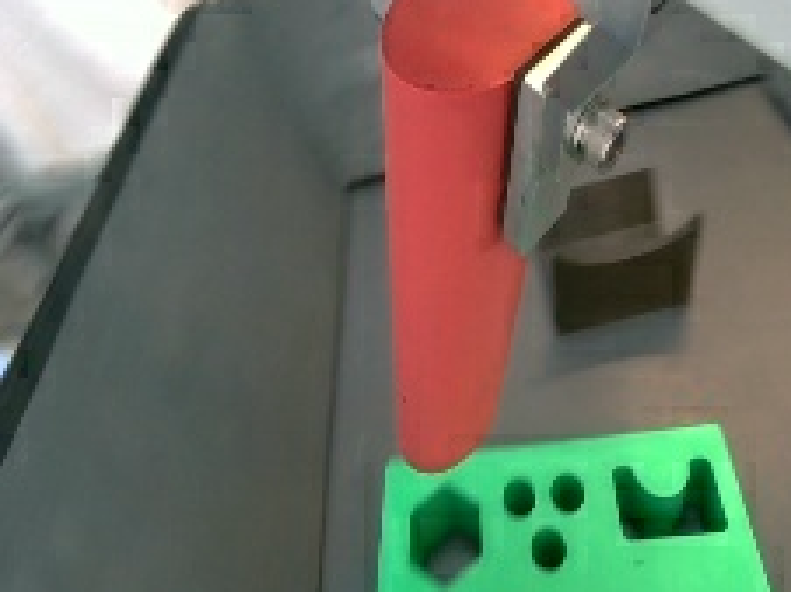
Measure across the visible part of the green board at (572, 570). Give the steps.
Actual size ≈ 22.7 cm
Opposite edges: (379, 570), (761, 570)
Size in the image = 761 - 379 = 382 px
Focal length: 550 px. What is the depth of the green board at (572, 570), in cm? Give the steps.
Distance from the camera = focal length · actual size / size in the image = 550 · 22.7 / 382 = 32.7 cm
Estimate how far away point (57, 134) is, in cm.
83.5
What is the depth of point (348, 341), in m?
0.54
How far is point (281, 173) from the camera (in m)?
0.59
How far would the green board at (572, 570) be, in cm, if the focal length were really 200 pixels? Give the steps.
Distance from the camera = focal length · actual size / size in the image = 200 · 22.7 / 382 = 11.9 cm
